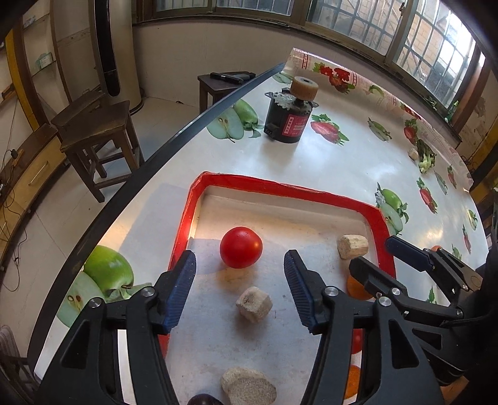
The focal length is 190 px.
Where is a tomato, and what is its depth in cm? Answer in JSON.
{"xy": [241, 246], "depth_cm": 13.7}
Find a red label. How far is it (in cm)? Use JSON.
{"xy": [296, 122], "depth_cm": 22.5}
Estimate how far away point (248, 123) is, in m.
0.25
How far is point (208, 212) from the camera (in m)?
0.18
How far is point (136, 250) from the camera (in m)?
0.14
